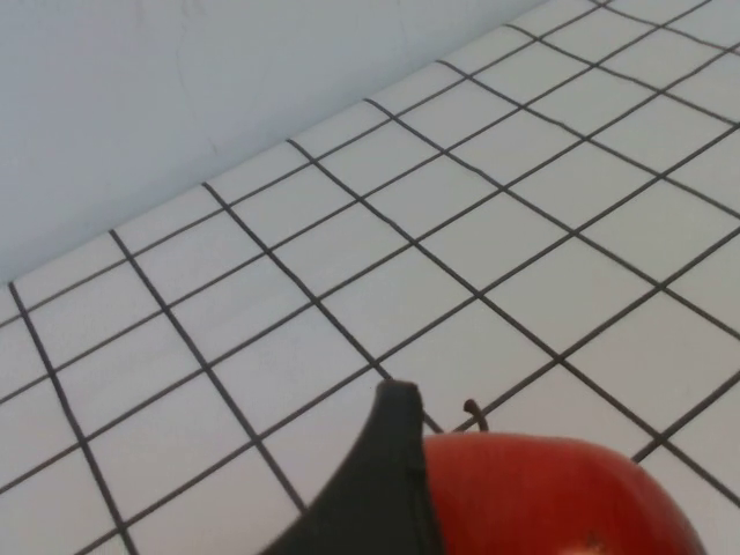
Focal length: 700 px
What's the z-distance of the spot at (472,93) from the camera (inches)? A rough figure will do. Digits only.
14

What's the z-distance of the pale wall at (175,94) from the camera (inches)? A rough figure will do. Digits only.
13

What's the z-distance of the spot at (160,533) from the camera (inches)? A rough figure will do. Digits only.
9

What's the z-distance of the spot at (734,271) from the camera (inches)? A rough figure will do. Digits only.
10

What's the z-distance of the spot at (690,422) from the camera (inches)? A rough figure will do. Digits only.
8

